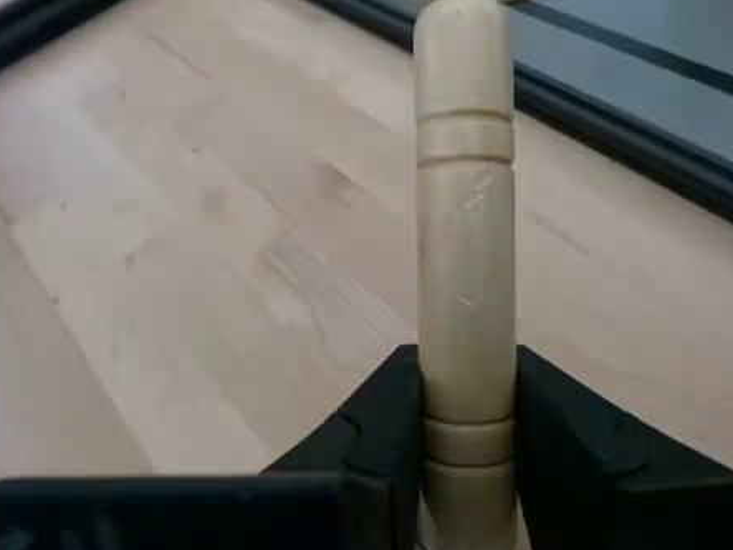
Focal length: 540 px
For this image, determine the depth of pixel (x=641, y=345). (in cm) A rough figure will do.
25 cm

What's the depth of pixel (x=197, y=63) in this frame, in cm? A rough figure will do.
46 cm

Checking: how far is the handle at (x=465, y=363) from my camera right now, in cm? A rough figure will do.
9 cm

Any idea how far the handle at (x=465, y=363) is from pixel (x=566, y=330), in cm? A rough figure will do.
19 cm

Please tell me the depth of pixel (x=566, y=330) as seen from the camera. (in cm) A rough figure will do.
26 cm

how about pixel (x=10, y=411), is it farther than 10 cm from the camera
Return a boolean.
true

